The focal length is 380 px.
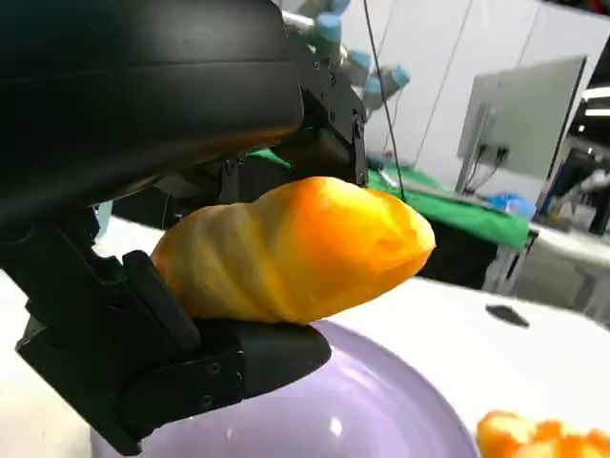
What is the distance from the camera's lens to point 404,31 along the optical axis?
1.915 metres

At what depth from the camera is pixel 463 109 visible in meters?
2.010

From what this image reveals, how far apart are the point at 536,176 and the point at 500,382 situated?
104.6cm

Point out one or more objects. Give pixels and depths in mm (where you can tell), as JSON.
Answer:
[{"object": "plate", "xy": [381, 410], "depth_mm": 240}, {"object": "bread", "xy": [294, 250]}]

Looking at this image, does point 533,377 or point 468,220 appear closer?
point 533,377

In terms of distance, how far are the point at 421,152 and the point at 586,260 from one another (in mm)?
1294

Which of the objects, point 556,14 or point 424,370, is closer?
point 424,370

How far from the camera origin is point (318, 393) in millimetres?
245

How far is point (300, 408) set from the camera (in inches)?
8.99

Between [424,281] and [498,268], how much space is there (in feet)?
1.275

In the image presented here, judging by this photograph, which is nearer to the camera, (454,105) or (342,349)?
(342,349)

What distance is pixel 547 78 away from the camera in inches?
44.59

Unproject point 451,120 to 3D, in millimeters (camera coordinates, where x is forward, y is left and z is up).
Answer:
(2025, -764, 596)

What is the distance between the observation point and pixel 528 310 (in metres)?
0.545

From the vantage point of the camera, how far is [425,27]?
191.1 centimetres

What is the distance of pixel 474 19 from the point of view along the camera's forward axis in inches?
74.74

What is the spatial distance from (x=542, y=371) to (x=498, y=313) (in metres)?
0.137

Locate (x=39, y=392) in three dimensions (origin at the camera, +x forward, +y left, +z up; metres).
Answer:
(0.193, 0.140, -0.085)
